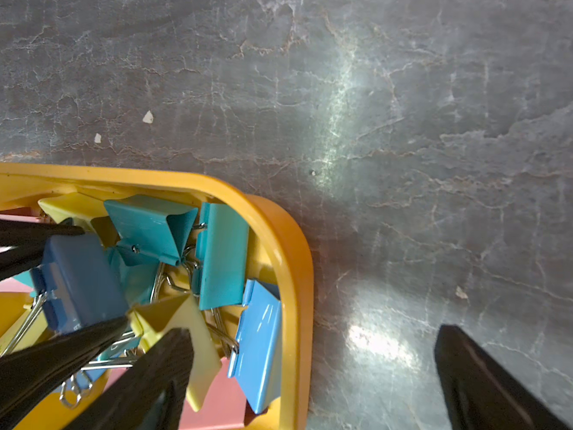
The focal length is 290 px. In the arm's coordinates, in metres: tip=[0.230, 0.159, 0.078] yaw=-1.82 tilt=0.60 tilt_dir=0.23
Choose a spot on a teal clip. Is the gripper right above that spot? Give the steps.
Teal clip: pixel (218, 285)
Spot straight below the gripper: (349, 287)
Gap right in the image ≈ -0.064 m
Gap up in the image ≈ 0.003 m
Image right, in the arm's axes = (cos(yaw), sin(yaw)) = (cos(-1.82), sin(-1.82)) = (-0.247, -0.969)
Image up, in the arm's axes = (-sin(yaw), cos(yaw)) = (0.969, -0.247)
Move = gap right · image right + gap up · image up = -0.064 · (-0.247, -0.969) + 0.003 · (0.969, -0.247) = (0.019, 0.061) m
Target = tip + move = (0.230, 0.159) + (0.019, 0.061) = (0.249, 0.220) m
Length of the move = √(0.019² + 0.061²) = 0.064 m
Lined up (within 0.02 m)? 0.064 ≥ 0.02, so no
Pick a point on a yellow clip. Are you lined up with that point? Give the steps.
Yellow clip: pixel (74, 205)
Spot straight below the gripper: (349, 287)
Gap right in the image ≈ -0.176 m
Gap up in the image ≈ 0.041 m
Image right, in the arm's axes = (cos(yaw), sin(yaw)) = (cos(-1.82), sin(-1.82)) = (-0.247, -0.969)
Image up, in the arm's axes = (-sin(yaw), cos(yaw)) = (0.969, -0.247)
Move = gap right · image right + gap up · image up = -0.176 · (-0.247, -0.969) + 0.041 · (0.969, -0.247) = (0.083, 0.160) m
Target = tip + move = (0.230, 0.159) + (0.083, 0.160) = (0.313, 0.319) m
Length of the move = √(0.083² + 0.160²) = 0.180 m
Lined up (within 0.02 m)? 0.180 ≥ 0.02, so no
